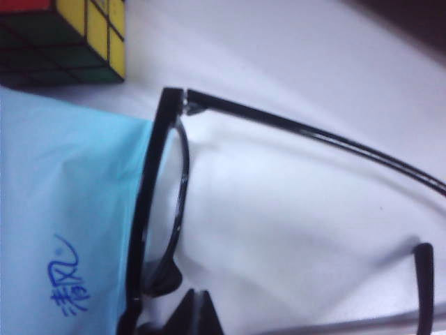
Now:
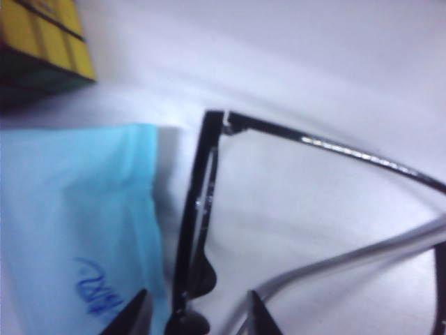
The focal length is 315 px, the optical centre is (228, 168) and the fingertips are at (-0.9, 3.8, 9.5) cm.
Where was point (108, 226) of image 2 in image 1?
[97, 213]
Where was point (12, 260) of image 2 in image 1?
out of view
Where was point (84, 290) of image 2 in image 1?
[54, 272]
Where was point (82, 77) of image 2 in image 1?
[113, 69]
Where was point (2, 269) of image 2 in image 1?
out of view
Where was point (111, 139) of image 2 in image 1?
[122, 127]
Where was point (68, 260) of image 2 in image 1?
[47, 234]
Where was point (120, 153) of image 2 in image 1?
[129, 145]
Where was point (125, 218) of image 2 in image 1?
[116, 211]
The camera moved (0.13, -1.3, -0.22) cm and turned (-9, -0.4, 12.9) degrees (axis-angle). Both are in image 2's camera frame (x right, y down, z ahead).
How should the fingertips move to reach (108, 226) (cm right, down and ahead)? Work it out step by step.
Match in image 1: (97, 213)
Lens distortion: small
With the camera's turn undone = (97, 213) rotated by (9, 0.4, -12.9) degrees = (109, 191)
Shift in y = 191 - 226 = -35 px
Pixels from centre = 191 - 168 = 23 px
Depth = (focal length × move down - pixels from centre × move ahead) / shift = (315 × (-1.3) - 23 × (-0.22)) / (-35) = (-409.5 - (-5.06)) / (-35) = -404.44 / (-35) = 11.6 cm
Right of the camera = (x - centre x) × depth / focal length = (108 - 228) × 11.6 / 315 = -4.4 cm
Down from the camera = (y - centre y) × depth / focal length = (226 - 168) × 11.6 / 315 = 2.1 cm
From the fingertips = (right, down, depth) - fingertips = (-4.4, 2.1, 11.6) - (-0.9, 3.8, 9.5) = (-3.5, -1.7, 2.1) cm
Would the fingertips close on that exact spot? no
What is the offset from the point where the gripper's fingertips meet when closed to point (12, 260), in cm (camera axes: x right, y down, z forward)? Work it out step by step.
Match in image 1: out of view, so can't triangulate
Depth ≈ 11.2 cm
Right of the camera = (x - centre x) × depth / focal length = (12 - 228) × 11.2 / 315 = -7.7 cm
Down from the camera = (y - centre y) × depth / focal length = (260 - 168) × 11.2 / 315 = 3.3 cm
From the fingertips = (right, down, depth) - fingertips = (-7.7, 3.3, 11.2) - (-0.9, 3.8, 9.5) = (-6.8, -0.5, 1.7) cm
Would the fingertips close on that exact spot? no
